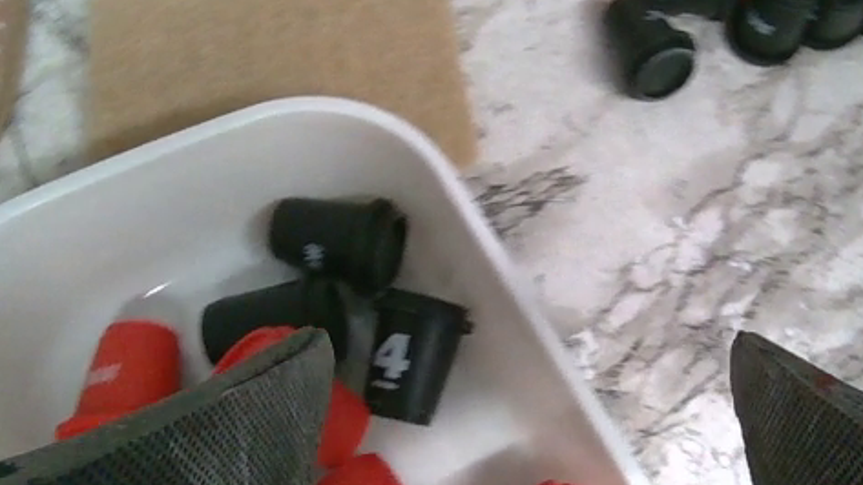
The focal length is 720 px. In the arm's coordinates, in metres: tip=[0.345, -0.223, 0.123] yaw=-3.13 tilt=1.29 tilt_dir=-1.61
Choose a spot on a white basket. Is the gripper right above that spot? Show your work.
White basket: at (165, 216)
Where the gripper would land: (469, 437)
Error right in the image ≈ -0.105 m
Error up in the image ≈ 0.064 m
Image right, in the arm's axes = (cos(yaw), sin(yaw)) = (cos(-3.13), sin(-3.13)) = (-1.000, -0.012)
Image up, in the arm's axes = (-sin(yaw), cos(yaw)) = (0.012, -1.000)
Move = error right × image right + error up × image up = -0.105 × (-1.000, -0.012) + 0.064 × (0.012, -1.000) = (0.106, -0.063) m
New position = tip + move = (0.345, -0.223) + (0.106, -0.063) = (0.451, -0.286) m
Length of the move = √(0.106² + (-0.063)²) = 0.123 m
Lined up (within 0.02 m)? 0.123 ≥ 0.02, so no
